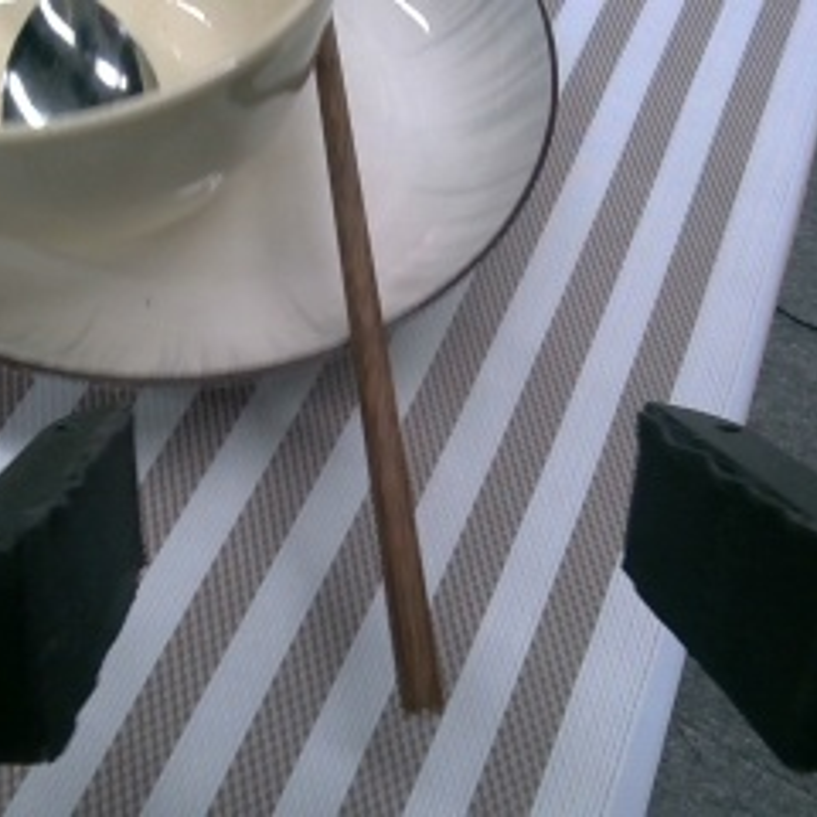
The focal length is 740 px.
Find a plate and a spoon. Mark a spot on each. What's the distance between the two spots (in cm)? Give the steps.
Plate: at (22, 291), depth ≈ 16.9 cm
Spoon: at (79, 52), depth ≈ 15.4 cm
Offset across the image ≈ 5.1 cm
Depth offset = 16.9 − 15.4 = 1.5 cm
Total distance = √(offset across the image² + depth offset²) = √(5.1² + 1.5²) = 5.3 cm
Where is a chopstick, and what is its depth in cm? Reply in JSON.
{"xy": [372, 365], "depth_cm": 14.0}
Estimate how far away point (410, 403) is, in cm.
17.5
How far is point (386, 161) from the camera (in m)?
0.189
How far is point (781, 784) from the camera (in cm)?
77.0
